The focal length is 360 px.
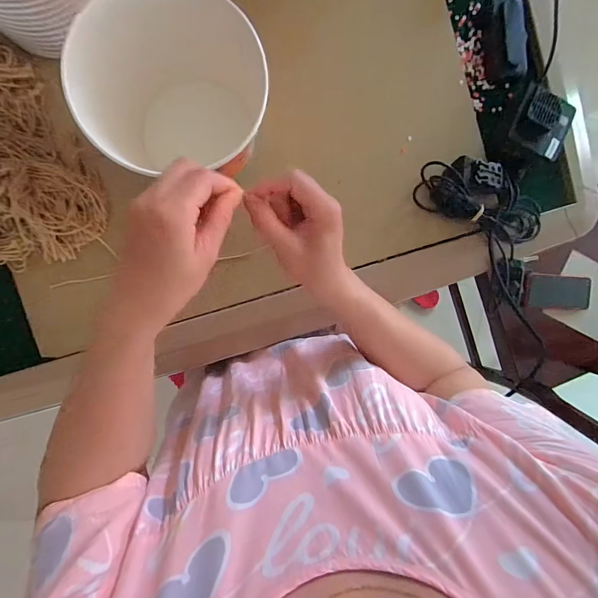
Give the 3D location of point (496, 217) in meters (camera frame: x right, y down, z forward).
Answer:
(0.249, -0.103, 0.436)

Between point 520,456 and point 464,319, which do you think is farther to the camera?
point 464,319

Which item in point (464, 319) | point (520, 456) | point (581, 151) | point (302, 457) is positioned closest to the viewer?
point (520, 456)

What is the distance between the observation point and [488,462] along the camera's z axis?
10.05 inches

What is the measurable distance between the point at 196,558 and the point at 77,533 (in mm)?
97

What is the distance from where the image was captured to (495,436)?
0.883 feet

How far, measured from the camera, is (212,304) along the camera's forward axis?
0.45 m

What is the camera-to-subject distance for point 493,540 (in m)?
0.21

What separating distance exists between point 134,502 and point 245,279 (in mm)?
249

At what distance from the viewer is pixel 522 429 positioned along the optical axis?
27.4 centimetres

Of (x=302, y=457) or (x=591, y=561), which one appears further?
(x=302, y=457)

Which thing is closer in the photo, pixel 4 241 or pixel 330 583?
pixel 330 583

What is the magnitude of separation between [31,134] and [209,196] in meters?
0.30

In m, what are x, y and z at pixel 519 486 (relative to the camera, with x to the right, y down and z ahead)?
(0.144, 0.121, 0.231)

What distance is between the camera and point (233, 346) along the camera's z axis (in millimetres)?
469

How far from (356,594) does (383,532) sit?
0.115 ft

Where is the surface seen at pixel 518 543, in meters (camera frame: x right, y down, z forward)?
(0.125, 0.139, 0.204)

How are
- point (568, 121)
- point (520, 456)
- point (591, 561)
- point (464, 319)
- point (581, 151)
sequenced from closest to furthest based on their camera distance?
point (591, 561), point (520, 456), point (568, 121), point (581, 151), point (464, 319)

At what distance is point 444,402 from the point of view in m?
0.34

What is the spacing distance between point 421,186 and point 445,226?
0.197 ft

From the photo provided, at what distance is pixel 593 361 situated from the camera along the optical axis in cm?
86.7

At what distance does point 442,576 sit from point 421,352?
209mm

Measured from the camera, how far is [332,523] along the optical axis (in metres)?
0.24
